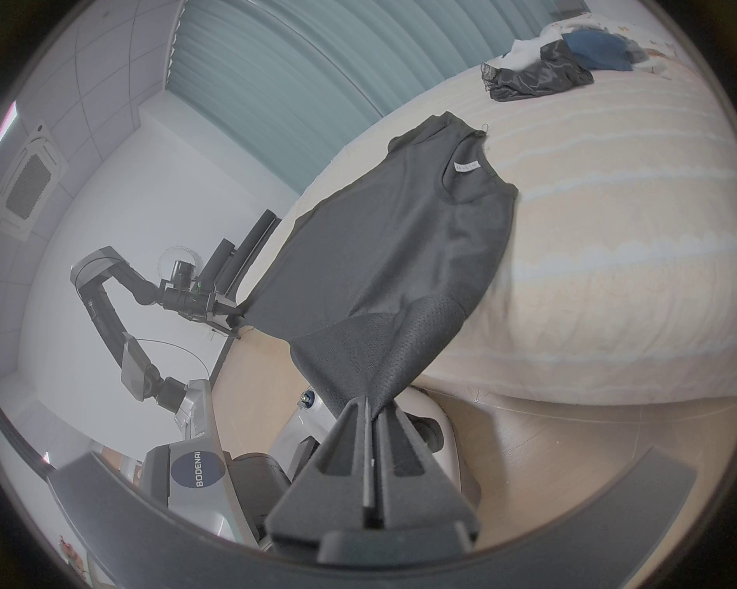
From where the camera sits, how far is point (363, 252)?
269mm

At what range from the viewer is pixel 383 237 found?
0.818 ft

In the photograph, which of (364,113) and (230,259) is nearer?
(364,113)

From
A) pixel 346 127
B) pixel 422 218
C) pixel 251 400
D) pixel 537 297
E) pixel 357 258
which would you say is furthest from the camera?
pixel 346 127

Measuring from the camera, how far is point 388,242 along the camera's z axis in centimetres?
22.8

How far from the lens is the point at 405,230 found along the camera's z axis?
20.9 centimetres

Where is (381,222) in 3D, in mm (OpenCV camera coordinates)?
(19, -102, 277)

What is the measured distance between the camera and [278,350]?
4.591 ft

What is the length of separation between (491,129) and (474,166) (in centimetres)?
11.7

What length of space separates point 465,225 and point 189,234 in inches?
109.93

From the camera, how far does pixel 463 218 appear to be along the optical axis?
17.2cm

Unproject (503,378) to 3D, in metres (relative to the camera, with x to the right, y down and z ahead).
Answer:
(0.128, 0.080, 0.161)

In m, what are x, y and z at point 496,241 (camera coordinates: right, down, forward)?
(0.099, -0.041, 0.138)

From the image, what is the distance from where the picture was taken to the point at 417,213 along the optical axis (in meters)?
0.209

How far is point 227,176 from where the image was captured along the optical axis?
6.236 ft

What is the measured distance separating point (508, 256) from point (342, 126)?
82.04 inches

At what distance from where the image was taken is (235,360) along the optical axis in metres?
1.895

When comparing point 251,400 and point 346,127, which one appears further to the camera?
point 346,127

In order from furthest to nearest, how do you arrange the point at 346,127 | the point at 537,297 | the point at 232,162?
the point at 232,162
the point at 346,127
the point at 537,297

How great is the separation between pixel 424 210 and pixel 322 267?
196 mm

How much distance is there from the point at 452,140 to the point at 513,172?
16.7 centimetres

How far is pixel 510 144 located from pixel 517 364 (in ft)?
0.838

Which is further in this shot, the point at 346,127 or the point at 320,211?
the point at 346,127
